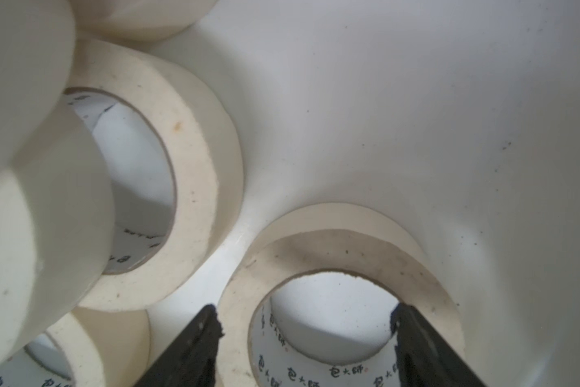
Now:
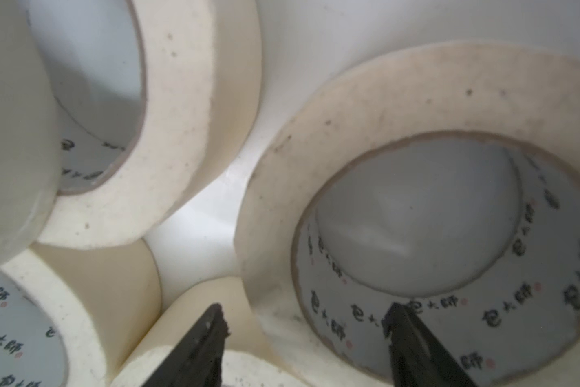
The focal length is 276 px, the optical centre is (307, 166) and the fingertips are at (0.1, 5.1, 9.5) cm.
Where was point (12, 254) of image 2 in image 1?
[61, 315]
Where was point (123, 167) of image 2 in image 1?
[151, 259]
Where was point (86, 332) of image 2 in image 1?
[96, 378]
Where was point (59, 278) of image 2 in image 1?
[86, 333]
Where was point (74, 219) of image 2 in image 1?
[109, 291]
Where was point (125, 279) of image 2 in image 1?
[128, 337]
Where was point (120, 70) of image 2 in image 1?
[146, 183]
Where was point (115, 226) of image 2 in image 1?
[138, 296]
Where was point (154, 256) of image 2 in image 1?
[151, 322]
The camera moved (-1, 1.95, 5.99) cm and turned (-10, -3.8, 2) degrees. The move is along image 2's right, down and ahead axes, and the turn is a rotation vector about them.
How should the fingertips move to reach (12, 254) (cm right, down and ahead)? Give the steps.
In image 1: (61, 315)
Lens distortion: small
Corrected for the turn = (61, 315) rotated by (10, 3.8, -2) degrees = (112, 259)
Shift in x = 112 - 12 = 100 px
Pixels from centre = 112 - 307 = -195 px
Depth = (focal length * move right - pixels from centre * move ahead) / shift = (276 * (-1) - (-195) * 5.99) / 100 = (-276 - (-1168.05)) / 100 = 892.05 / 100 = 8.9 cm
Right of the camera ≈ -9.6 cm
Down from the camera ≈ 2.7 cm
From the fingertips = (right, down, depth) - fingertips = (-9.6, 2.7, 8.9) - (0.1, 5.1, 9.5) = (-9.7, -2.4, -0.6) cm
Between the fingers? no
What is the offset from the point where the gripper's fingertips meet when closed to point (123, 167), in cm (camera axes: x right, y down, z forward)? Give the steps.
In image 1: (151, 259)
Lens distortion: small
Corrected for the turn = (151, 259) rotated by (10, 3.8, -2) degrees = (182, 210)
Shift in x = 182 - 123 = 59 px
Pixels from centre = 182 - 307 = -125 px
Depth = (focal length * move right - pixels from centre * move ahead) / shift = (276 * (-1) - (-125) * 5.99) / 59 = (-276 - (-748.75)) / 59 = 472.75 / 59 = 8.0 cm
Right of the camera = (x - centre x) * depth / focal length = (123 - 307) * 8.0 / 276 = -5.3 cm
Down from the camera = (y - centre y) * depth / focal length = (167 - 166) * 8.0 / 276 = 0.0 cm
From the fingertips = (right, down, depth) - fingertips = (-5.3, 0.0, 8.0) - (0.1, 5.1, 9.5) = (-5.4, -5.1, -1.5) cm
Between the fingers? no
